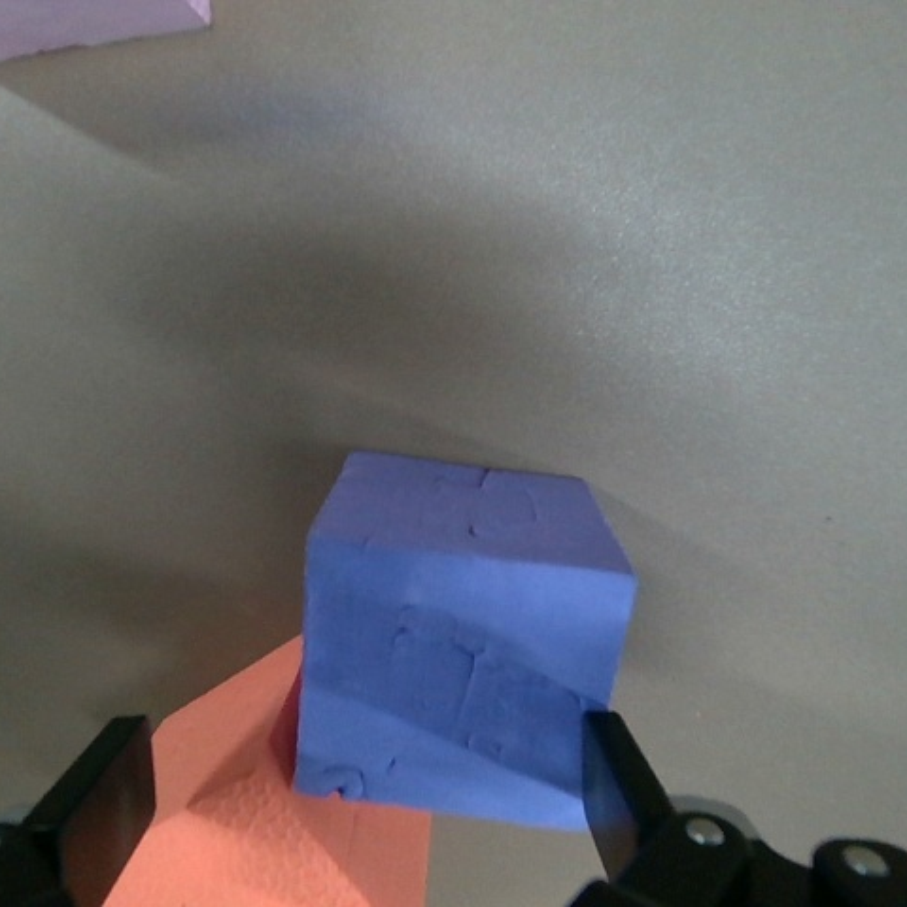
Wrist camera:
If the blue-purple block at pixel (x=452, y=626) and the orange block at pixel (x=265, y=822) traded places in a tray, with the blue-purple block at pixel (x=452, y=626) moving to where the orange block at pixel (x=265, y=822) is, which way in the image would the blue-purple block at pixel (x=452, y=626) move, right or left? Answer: left
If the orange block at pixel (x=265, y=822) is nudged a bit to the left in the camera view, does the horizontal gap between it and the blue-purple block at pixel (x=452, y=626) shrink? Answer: no
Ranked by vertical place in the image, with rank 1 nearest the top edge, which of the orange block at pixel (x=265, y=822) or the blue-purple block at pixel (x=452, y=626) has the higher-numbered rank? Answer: the orange block
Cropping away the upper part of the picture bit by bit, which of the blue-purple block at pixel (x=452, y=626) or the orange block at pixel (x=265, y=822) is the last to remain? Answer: the orange block
